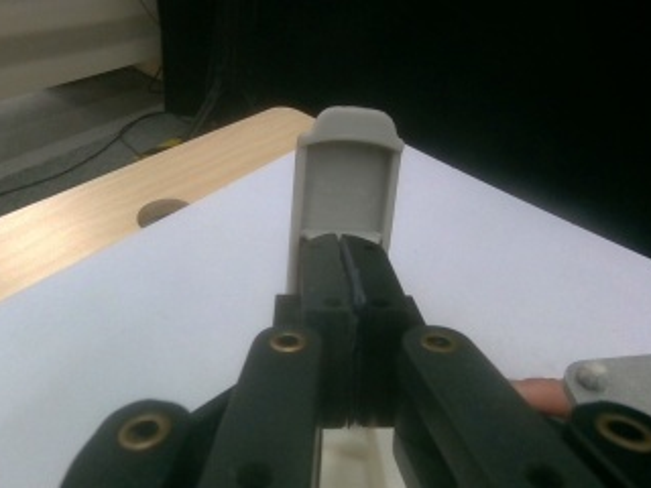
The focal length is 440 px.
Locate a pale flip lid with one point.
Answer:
(346,177)

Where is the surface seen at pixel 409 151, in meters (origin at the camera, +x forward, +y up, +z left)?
(0.487, 0.100, -0.090)

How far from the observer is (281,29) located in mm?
1099

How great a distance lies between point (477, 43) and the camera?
2.306 feet

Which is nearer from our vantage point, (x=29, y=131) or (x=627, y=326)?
(x=627, y=326)

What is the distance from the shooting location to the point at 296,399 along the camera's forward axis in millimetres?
59

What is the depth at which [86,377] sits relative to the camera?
235mm

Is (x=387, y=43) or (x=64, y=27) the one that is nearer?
(x=387, y=43)

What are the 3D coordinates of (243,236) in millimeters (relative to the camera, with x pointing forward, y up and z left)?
(341, 5, 65)

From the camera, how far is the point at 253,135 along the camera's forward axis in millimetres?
499

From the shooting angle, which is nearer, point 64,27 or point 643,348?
point 643,348

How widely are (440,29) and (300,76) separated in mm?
429

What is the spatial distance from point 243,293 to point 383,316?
0.23 metres

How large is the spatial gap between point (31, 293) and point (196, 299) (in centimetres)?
10.3

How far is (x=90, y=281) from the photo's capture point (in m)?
0.28

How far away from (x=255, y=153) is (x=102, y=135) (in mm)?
1422

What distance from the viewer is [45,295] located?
0.879 ft

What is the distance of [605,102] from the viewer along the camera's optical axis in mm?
641
